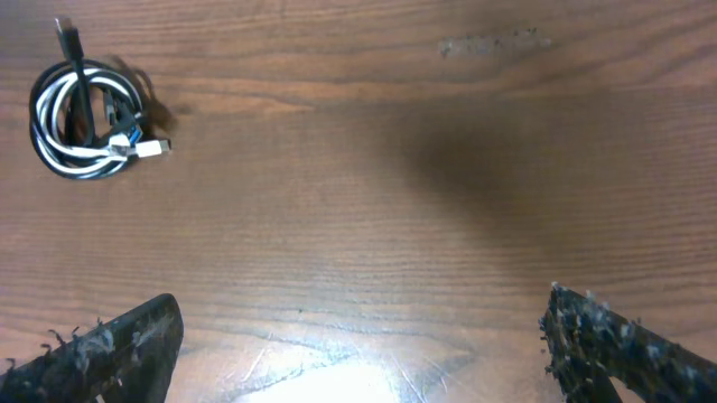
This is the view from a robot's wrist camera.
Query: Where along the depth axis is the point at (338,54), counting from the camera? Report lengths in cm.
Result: 28.7
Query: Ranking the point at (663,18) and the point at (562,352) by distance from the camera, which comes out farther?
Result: point at (663,18)
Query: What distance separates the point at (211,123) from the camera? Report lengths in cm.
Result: 29.3
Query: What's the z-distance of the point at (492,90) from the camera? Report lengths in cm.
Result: 26.4
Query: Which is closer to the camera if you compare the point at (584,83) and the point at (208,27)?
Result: point at (584,83)
